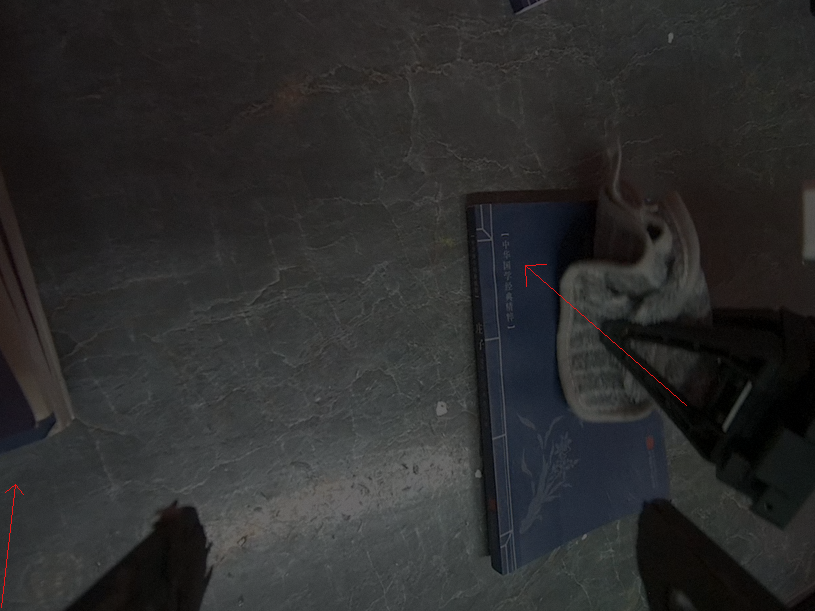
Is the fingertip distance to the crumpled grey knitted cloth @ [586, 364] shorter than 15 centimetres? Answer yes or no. No.
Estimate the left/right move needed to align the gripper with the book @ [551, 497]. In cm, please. Just about 7.4 centimetres to the right.
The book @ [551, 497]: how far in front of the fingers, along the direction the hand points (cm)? 11.6 centimetres from the fingertips.
